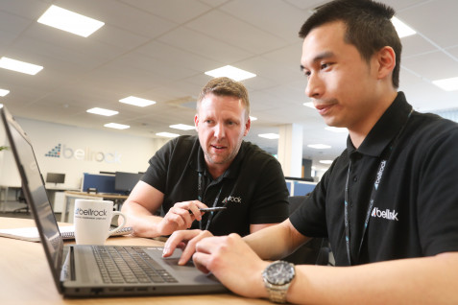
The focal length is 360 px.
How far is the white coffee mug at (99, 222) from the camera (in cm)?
101.1
